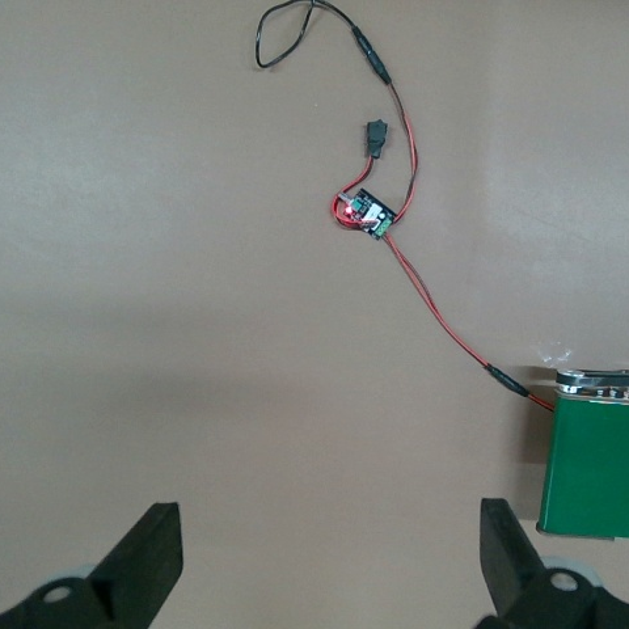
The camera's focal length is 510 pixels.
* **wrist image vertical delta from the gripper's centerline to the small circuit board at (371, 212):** up: 0.14 metres
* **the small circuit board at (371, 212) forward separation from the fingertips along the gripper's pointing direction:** 0.40 metres
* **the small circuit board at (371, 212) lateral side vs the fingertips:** right
